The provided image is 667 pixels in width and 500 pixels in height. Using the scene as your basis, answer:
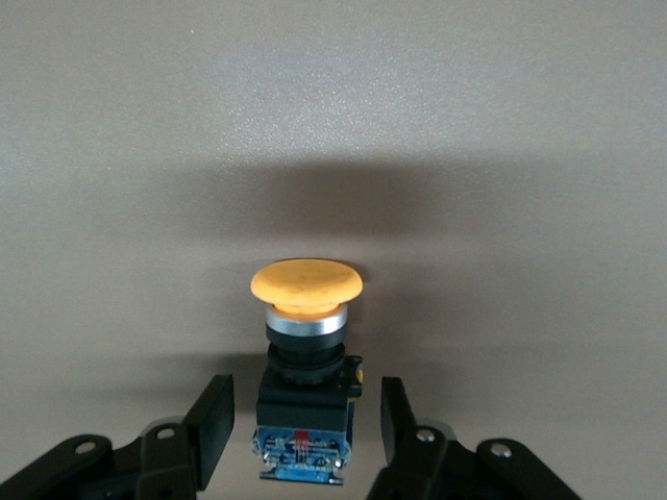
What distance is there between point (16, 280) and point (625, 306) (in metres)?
0.247

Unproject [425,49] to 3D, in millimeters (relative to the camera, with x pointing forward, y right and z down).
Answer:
(139, 31, -70)

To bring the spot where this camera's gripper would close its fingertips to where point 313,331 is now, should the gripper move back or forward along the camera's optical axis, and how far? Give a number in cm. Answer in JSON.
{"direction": "back", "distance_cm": 2.7}

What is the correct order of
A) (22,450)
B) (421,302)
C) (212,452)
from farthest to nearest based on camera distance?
(22,450) > (421,302) > (212,452)

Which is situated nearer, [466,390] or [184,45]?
[184,45]

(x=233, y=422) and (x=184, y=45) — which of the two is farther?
(x=233, y=422)

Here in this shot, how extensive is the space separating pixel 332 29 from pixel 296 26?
0.042ft

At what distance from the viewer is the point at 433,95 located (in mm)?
142

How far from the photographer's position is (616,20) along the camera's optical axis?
133 mm

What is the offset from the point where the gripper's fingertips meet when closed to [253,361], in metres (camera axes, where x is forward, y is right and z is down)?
(0.006, -0.024, -0.013)

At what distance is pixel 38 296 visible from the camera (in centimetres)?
16.9

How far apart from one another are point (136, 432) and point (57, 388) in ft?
0.130

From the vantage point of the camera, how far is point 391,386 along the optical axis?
0.144 metres

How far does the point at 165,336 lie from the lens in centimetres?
16.9

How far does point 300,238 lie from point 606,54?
12.4 centimetres

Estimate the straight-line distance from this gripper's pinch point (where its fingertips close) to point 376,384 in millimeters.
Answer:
28

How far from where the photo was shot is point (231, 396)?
158mm

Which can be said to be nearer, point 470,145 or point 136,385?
point 470,145

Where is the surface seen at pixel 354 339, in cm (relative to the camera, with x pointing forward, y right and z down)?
(16.4, 0.8, 3.6)

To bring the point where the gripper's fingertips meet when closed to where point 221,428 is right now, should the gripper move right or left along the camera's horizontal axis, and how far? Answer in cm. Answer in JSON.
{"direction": "left", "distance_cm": 3.0}

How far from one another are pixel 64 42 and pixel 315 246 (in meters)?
0.118

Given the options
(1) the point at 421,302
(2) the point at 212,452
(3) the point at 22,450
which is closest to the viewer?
(2) the point at 212,452

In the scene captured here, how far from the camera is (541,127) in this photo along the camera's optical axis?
14.2cm

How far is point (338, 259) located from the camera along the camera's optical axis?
0.516 ft

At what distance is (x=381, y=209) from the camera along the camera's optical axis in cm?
15.2

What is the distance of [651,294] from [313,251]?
5.14 inches

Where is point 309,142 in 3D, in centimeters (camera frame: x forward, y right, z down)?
(14.8, -1.0, -4.0)
